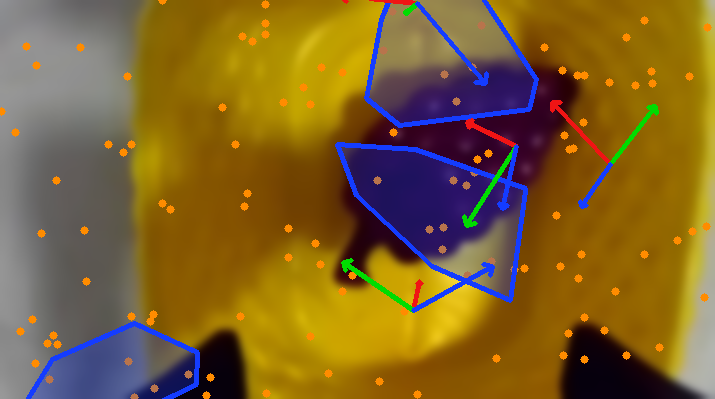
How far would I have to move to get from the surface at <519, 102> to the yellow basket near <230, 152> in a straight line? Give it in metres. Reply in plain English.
Looks like 0.122m.

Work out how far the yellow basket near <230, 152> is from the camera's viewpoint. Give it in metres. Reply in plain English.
Looks like 0.209m.

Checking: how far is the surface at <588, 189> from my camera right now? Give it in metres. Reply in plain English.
Around 0.225m.

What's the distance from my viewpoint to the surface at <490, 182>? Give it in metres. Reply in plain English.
It's roughly 0.228m from the lens.

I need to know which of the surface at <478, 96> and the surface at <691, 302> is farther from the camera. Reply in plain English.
The surface at <478, 96> is further away.

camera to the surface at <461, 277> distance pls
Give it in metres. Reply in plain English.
Somewhere near 0.272m.

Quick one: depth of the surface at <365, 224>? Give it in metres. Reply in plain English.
Roughly 0.245m.

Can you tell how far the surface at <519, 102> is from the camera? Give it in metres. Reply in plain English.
It's roughly 0.224m from the lens.

